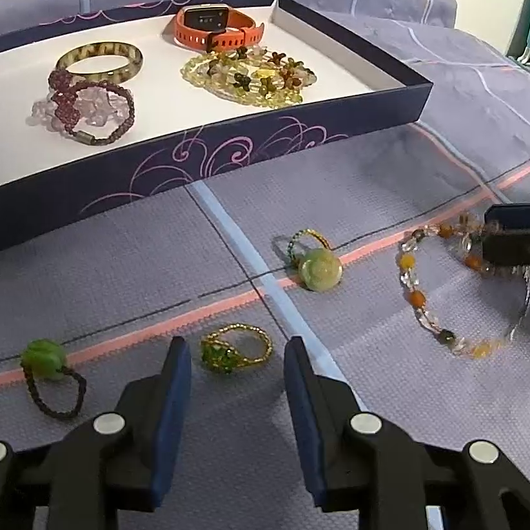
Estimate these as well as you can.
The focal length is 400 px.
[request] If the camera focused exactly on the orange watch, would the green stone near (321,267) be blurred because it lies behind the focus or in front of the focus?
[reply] In front of the focus.
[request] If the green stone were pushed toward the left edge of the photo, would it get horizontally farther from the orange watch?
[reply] No.
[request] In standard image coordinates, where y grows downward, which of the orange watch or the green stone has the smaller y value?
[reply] The orange watch.
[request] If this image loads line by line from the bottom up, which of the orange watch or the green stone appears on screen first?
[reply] The green stone.
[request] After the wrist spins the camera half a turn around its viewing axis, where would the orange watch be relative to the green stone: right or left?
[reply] Right.
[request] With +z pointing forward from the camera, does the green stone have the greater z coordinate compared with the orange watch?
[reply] No.
